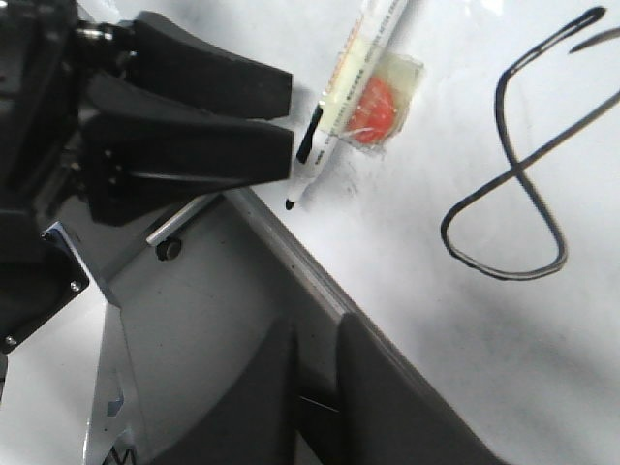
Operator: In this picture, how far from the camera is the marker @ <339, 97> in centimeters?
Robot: 21.1 centimeters
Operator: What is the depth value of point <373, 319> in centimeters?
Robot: 25.4 centimeters
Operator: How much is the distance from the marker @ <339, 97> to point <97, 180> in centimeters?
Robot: 10.6 centimeters
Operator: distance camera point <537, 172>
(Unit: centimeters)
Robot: 17.4 centimeters
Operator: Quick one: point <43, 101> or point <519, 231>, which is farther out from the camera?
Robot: Point <519, 231>
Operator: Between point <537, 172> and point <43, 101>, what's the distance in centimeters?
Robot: 16.7 centimeters
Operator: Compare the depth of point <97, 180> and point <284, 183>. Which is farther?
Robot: Point <284, 183>
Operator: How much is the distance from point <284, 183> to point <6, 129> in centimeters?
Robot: 15.9 centimeters
